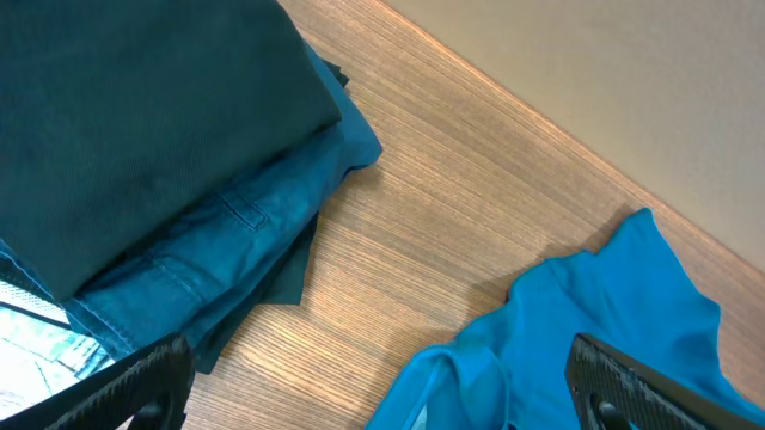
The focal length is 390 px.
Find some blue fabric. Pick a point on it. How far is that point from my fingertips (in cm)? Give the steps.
Where the fingertips would meet: pixel (379, 352), depth ≈ 9.5 cm
Blue fabric: pixel (173, 290), depth ≈ 21.1 cm
Forward = object depth − fingertip depth = 21.1 − 9.5 = 11.6 cm
Right of the fingertips ≈ -11.4 cm
Down from the fingertips ≈ 0.8 cm
Total distance = √(forward² + right² + down²) = √(11.6² + (-11.4)² + 0.8²) = 16.3 cm
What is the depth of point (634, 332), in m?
0.420
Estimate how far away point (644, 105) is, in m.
0.394
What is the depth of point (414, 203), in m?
0.375
